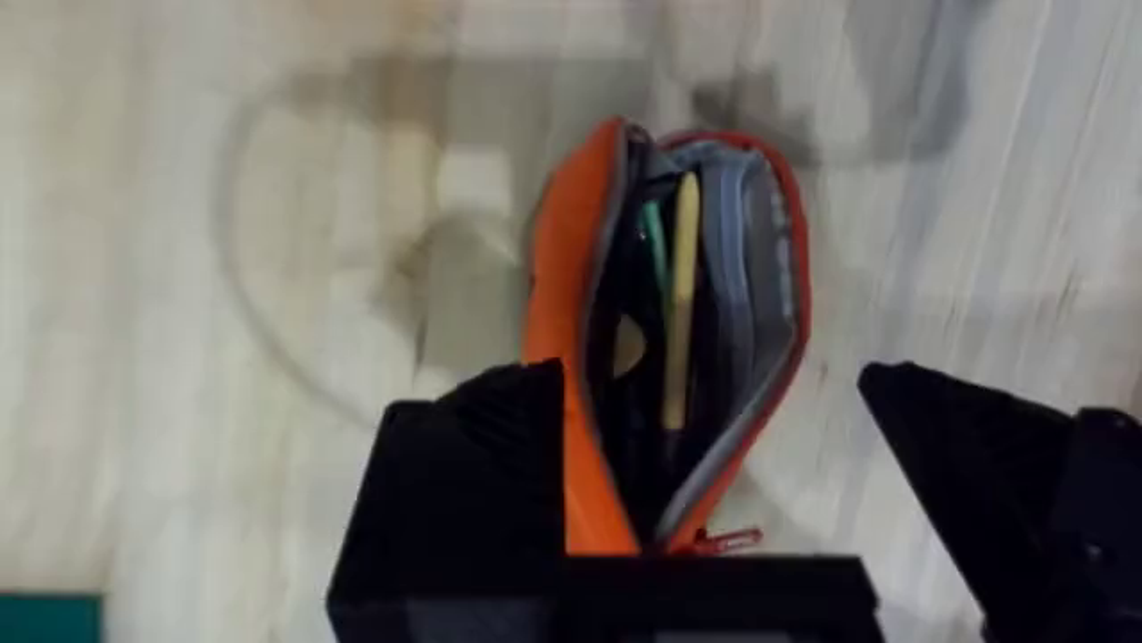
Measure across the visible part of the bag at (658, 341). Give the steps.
Actual size ≈ 10.5 cm
Endpoints: (527, 331), (801, 352)
Size in the image = √((801 - 527)² + (352 - 331)²) = 275 px
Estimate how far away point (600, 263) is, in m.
0.229
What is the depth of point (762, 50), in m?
0.311
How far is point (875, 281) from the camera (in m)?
0.339
